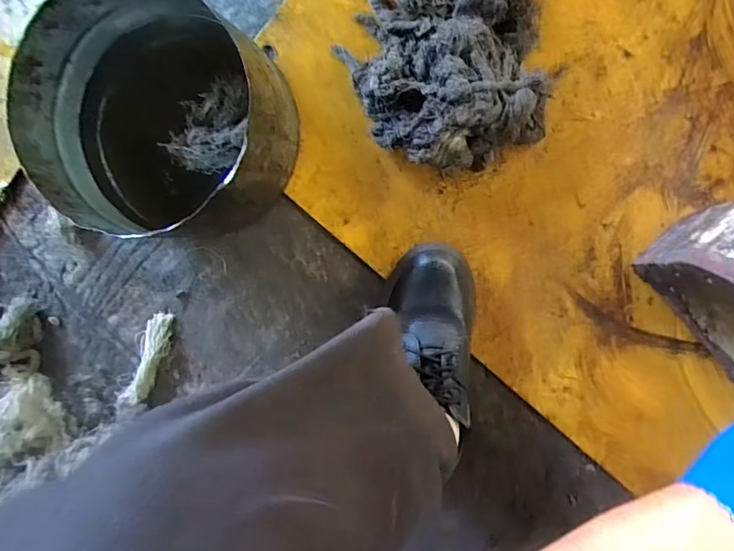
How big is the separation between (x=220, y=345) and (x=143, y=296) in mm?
113

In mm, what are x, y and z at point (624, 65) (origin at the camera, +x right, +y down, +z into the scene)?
(294, -240, 516)

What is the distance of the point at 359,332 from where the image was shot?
37.2cm

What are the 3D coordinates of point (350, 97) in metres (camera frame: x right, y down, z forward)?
(-0.019, -0.211, 0.548)

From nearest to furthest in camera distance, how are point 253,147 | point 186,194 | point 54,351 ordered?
point 253,147, point 186,194, point 54,351

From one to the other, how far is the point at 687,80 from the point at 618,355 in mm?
325

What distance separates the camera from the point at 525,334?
564mm

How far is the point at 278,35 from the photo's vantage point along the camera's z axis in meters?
0.555

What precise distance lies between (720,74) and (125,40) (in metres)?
0.646

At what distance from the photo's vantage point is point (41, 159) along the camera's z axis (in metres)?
0.487

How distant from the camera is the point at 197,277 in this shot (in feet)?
1.966

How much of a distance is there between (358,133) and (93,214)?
0.301 metres

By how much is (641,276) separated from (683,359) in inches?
4.37

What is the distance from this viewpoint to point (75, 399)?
0.594 metres

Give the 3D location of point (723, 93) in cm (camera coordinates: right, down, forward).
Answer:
(40.2, -20.5, 50.7)

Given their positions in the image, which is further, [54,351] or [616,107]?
[54,351]

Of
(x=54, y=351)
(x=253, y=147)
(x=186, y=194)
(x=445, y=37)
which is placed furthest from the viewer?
(x=54, y=351)

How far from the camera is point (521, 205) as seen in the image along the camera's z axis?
1.813 feet

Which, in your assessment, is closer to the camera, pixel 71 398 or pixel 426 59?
pixel 426 59

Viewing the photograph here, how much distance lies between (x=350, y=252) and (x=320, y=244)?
0.127 ft

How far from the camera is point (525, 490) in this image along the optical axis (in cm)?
58.5

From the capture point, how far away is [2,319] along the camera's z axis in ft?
1.925
